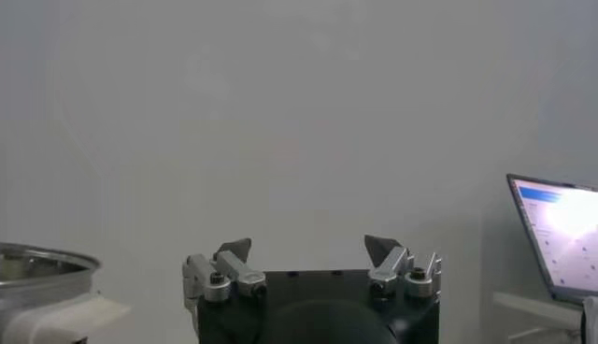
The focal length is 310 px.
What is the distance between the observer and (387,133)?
66.5cm

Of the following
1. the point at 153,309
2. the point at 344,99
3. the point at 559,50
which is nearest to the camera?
the point at 153,309

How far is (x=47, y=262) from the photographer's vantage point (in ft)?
1.174

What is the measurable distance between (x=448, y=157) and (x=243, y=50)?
1.636 feet

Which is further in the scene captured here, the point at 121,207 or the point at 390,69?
the point at 390,69

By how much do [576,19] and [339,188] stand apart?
2.515ft

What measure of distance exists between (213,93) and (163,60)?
10.8 centimetres

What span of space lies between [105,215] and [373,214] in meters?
0.515

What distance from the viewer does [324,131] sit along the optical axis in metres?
0.638

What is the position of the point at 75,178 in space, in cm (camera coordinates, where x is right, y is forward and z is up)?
(-40.4, 54.5, -0.1)

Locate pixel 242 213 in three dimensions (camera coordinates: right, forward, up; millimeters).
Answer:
(-114, 597, -70)

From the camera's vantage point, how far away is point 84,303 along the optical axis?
9.80 inches

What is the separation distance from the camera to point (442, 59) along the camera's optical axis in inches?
27.75

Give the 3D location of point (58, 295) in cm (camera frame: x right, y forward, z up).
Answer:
(-18.7, 23.4, -9.1)

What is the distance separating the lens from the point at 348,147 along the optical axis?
25.44 inches

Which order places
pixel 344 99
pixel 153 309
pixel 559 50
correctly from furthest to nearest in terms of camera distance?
1. pixel 559 50
2. pixel 344 99
3. pixel 153 309

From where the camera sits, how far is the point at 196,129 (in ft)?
1.921

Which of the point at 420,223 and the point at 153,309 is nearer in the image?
the point at 153,309

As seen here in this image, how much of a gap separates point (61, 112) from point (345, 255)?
58.8 centimetres

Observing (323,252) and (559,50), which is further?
(559,50)

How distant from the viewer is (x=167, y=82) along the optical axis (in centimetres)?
57.5

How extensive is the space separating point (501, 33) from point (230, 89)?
664mm

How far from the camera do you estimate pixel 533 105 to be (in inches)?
29.25
